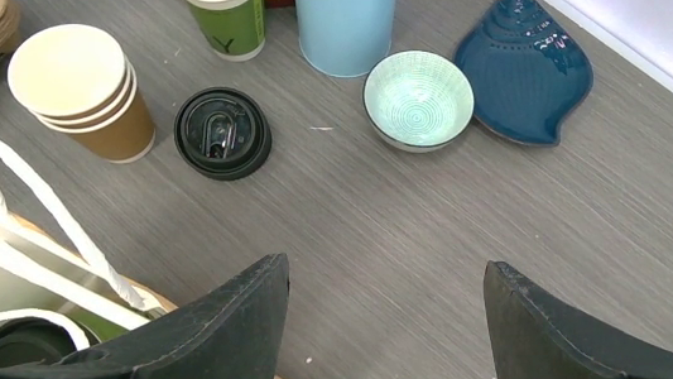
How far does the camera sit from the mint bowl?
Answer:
528 mm
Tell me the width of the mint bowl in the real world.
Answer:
106 mm
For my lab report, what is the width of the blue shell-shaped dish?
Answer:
143 mm
